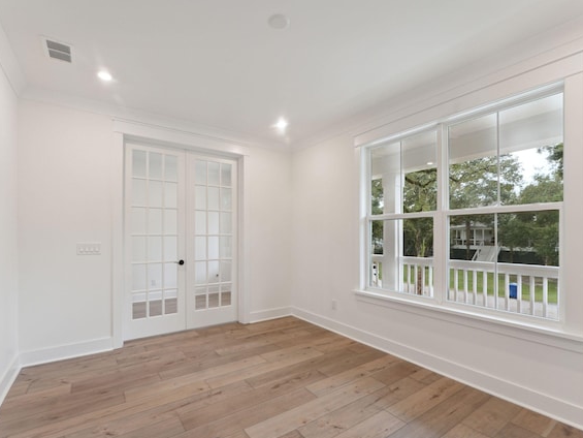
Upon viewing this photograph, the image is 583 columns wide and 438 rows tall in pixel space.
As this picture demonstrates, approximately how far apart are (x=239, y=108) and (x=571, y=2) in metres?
2.81

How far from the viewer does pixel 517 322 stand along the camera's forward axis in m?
2.29

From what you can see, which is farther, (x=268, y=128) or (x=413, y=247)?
(x=268, y=128)

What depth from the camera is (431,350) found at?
2850mm

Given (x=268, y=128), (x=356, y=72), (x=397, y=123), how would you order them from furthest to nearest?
1. (x=268, y=128)
2. (x=397, y=123)
3. (x=356, y=72)

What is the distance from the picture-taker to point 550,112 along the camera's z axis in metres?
2.34

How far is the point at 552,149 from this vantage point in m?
2.31

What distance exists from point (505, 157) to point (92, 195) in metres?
3.99

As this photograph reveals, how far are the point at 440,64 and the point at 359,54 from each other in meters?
0.72

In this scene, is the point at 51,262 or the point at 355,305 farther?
the point at 355,305

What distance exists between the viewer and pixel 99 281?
3.26 meters

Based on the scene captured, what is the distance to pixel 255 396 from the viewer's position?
2402 mm

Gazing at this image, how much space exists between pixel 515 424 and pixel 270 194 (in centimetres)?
358

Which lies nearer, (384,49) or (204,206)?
(384,49)

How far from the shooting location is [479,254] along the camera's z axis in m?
2.74

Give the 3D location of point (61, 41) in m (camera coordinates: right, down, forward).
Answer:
(-1.72, -1.32, 2.26)

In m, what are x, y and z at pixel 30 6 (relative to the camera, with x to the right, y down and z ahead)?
(-1.65, -1.34, 1.92)

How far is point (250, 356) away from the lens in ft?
10.3

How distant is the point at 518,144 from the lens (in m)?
2.49

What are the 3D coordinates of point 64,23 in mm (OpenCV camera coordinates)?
(-1548, -1334, 2072)

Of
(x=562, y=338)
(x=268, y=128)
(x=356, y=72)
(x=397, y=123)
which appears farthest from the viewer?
(x=268, y=128)

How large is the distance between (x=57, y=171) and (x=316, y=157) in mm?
3037

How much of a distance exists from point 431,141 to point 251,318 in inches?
127
